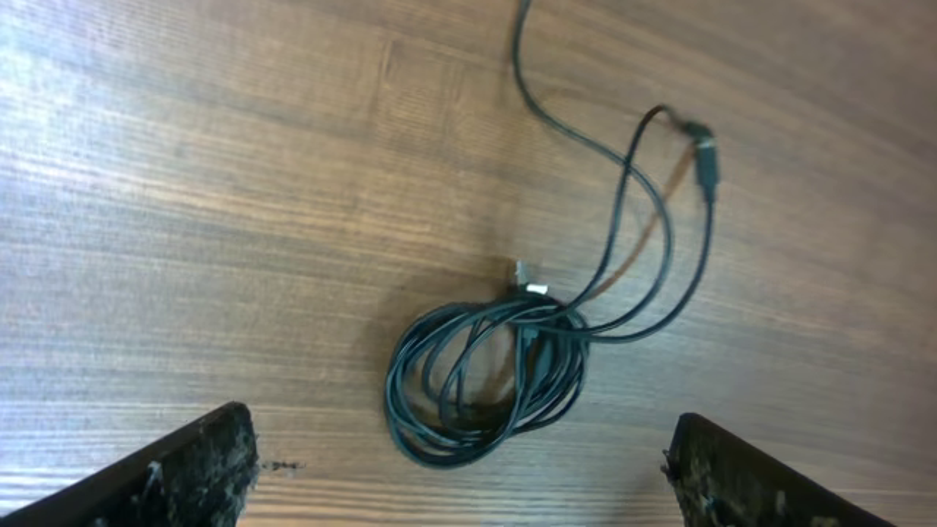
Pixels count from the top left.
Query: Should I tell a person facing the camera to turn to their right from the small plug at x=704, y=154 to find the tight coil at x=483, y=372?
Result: yes
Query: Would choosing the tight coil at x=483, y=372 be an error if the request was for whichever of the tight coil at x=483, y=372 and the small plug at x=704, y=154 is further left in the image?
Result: no
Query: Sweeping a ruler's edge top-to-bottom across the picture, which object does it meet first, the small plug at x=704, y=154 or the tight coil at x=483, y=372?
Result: the small plug
